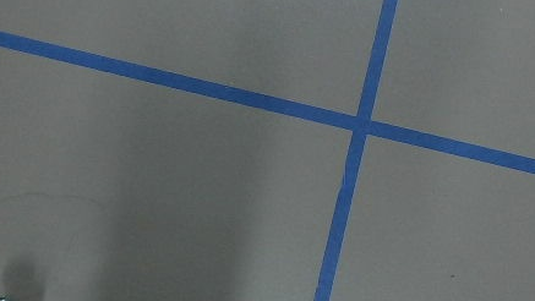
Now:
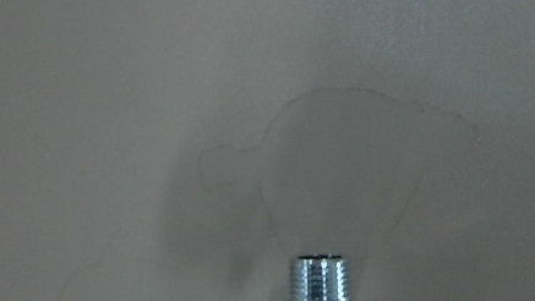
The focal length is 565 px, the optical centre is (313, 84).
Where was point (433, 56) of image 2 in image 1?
[74, 167]
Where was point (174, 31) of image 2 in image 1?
out of view
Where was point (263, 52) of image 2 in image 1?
out of view
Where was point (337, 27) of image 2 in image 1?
[14, 158]
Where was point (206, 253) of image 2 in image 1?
out of view
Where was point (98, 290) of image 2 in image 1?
out of view
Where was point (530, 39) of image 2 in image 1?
[131, 147]
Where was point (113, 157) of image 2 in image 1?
out of view
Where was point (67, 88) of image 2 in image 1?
out of view
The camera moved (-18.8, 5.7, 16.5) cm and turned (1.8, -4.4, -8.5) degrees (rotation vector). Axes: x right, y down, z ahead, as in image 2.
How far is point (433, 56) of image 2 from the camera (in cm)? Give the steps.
Match in image 1: (74, 167)
Lens distortion: small
With the camera's turn undone = (74, 167) rotated by (-1.8, 4.4, 8.5) degrees = (112, 150)
Parallax in x = 112 - 433 = -321 px
Pixels from centre = 112 - 313 = -201 px
Depth = (focal length × move right - pixels from centre × move ahead) / parallax = (565 × (-18.8) - (-201) × 16.5) / (-321) = (-10622 - (-3316.5)) / (-321) = -7305.5 / (-321) = 22.8 cm
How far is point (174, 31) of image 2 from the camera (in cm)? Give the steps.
Match in image 1: out of view, so can't triangulate
Depth ≈ 22.9 cm
